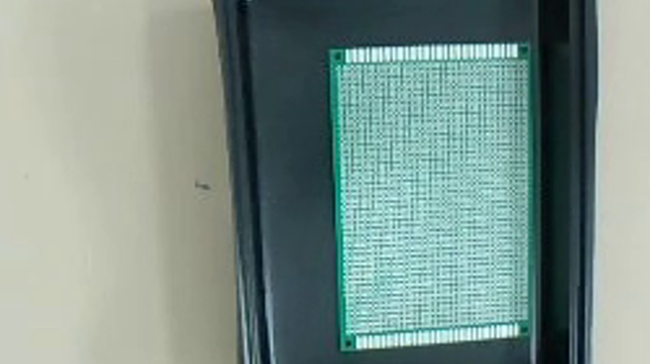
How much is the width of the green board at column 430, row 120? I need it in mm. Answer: 79 mm
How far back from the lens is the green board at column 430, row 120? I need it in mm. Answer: 353 mm
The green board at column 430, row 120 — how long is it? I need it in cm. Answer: 11.9 cm
